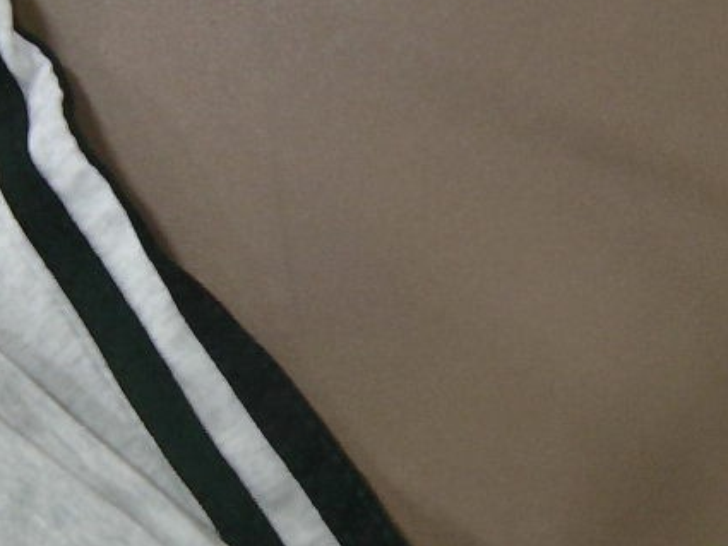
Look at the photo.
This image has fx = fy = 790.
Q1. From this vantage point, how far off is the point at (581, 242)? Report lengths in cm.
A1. 16.1 cm

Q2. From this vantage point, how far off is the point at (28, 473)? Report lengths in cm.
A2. 17.4 cm

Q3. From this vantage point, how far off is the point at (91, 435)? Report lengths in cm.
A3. 17.4 cm

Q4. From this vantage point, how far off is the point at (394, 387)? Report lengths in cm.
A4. 16.6 cm

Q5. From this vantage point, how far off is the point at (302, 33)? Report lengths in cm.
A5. 17.4 cm

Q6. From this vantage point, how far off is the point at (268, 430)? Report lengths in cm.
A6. 16.9 cm

